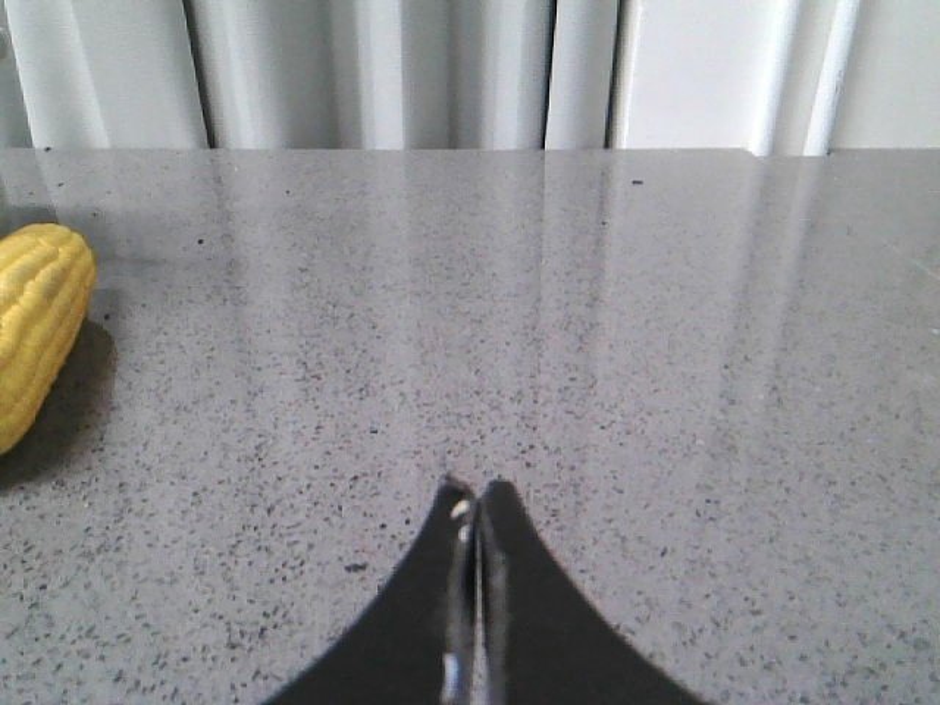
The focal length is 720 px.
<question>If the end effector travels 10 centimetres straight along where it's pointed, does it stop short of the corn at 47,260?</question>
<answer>Yes.</answer>
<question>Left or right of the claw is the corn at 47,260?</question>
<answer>left</answer>
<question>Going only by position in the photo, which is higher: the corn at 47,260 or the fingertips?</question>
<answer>The corn at 47,260.</answer>
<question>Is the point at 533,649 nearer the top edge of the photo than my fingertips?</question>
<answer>No.</answer>
